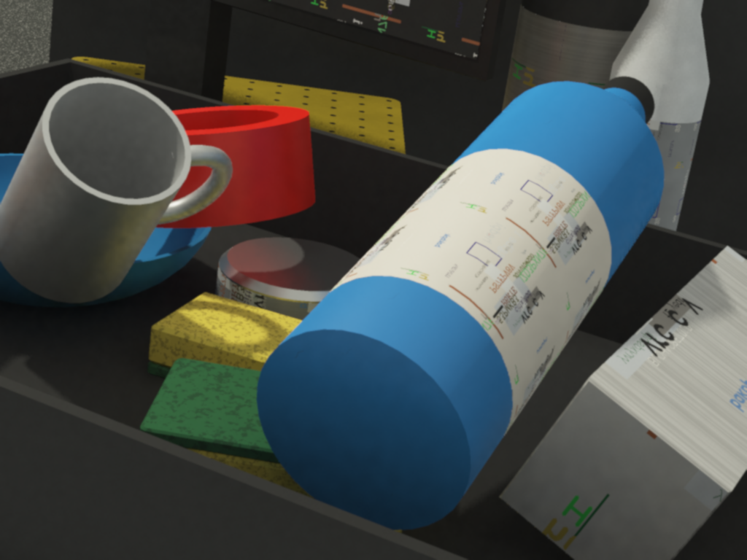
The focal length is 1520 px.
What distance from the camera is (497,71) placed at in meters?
1.361

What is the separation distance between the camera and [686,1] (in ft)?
2.959

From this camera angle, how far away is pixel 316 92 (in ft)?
4.296

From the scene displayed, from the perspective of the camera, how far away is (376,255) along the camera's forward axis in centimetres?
59.0

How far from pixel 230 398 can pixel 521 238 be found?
0.472 feet

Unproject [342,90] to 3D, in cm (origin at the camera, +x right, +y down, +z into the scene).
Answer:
(-2.9, -17.6, 140.1)

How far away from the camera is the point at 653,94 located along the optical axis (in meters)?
0.909

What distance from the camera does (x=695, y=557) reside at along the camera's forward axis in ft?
2.152

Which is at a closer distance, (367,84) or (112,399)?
(112,399)

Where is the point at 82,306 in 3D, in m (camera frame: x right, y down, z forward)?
(-0.156, 0.014, 0.812)

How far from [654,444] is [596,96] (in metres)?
0.187

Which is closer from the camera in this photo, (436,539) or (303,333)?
(303,333)

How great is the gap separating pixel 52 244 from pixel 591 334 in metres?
0.330

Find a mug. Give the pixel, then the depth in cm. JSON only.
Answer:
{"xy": [114, 158], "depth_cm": 74.5}

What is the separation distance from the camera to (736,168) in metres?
1.338

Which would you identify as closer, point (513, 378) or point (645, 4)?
point (513, 378)

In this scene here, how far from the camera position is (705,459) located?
588 mm
